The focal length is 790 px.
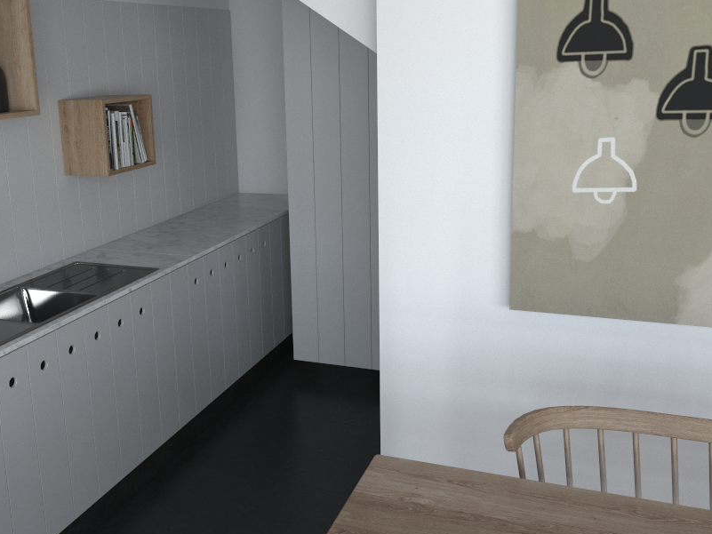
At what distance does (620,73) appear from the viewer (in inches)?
93.4

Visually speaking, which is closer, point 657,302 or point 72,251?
point 657,302

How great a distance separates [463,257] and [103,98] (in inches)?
73.7

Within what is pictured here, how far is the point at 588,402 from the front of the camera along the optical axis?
8.96 ft

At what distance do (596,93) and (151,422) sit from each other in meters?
2.22

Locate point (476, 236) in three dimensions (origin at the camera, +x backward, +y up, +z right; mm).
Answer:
(-2700, 104, 403)

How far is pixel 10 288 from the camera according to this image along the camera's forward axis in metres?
3.13

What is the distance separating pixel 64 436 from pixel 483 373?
152 cm

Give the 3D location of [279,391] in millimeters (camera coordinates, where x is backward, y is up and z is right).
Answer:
(-4298, -677, -417)

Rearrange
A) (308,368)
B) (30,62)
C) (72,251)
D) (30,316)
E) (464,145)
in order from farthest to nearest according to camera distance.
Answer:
(308,368), (72,251), (30,316), (30,62), (464,145)

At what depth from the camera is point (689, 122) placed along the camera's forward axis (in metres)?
2.35

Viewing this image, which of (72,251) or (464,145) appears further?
(72,251)

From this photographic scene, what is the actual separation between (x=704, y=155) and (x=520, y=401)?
101cm

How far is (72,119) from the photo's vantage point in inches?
135

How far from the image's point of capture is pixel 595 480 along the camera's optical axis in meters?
2.79

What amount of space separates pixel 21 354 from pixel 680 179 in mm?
2149

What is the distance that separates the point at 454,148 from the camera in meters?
2.64

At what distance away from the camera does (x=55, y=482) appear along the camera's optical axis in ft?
9.14

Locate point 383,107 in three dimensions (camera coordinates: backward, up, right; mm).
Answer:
(-2682, 545, 92)

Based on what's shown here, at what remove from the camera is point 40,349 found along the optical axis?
104 inches

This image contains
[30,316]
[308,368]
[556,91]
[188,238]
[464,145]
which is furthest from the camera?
[308,368]

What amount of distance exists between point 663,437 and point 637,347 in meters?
0.31

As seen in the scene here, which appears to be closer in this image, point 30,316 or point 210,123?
point 30,316
